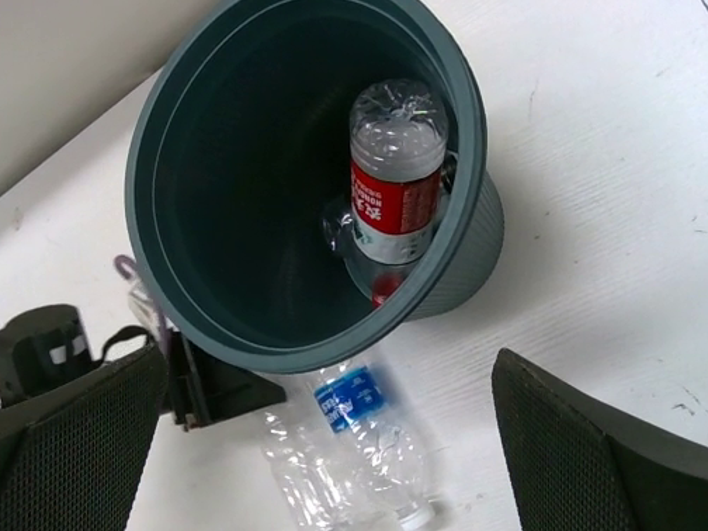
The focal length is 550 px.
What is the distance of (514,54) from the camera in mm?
511

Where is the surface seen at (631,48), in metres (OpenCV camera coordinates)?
(0.233, -0.182, 0.469)

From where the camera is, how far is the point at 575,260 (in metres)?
0.47

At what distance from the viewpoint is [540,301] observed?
1.572 ft

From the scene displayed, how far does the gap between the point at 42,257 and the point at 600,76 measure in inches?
28.50

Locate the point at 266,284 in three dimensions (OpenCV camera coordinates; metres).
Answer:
(-0.067, 0.015, 0.419)

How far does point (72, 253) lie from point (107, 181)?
11.1 centimetres

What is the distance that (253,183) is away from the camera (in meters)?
0.44

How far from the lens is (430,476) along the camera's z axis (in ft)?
1.65

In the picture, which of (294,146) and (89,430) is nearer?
(89,430)

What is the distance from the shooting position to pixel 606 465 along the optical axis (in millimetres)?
82

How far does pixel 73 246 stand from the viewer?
2.426ft

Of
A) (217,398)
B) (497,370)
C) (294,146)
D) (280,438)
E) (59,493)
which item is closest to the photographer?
(59,493)

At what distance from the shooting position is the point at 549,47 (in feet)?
1.64

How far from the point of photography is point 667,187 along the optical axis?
446 mm

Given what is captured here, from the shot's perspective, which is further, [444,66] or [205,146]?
[205,146]

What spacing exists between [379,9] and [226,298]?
20.1 centimetres

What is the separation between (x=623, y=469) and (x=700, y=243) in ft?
1.40

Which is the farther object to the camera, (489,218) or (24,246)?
(24,246)

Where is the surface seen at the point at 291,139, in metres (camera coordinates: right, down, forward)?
(-0.050, -0.100, 0.443)

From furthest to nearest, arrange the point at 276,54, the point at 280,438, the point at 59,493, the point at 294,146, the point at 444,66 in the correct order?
the point at 280,438 → the point at 294,146 → the point at 276,54 → the point at 444,66 → the point at 59,493

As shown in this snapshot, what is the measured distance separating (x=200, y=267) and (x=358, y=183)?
0.12 m

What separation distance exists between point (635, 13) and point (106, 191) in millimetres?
626
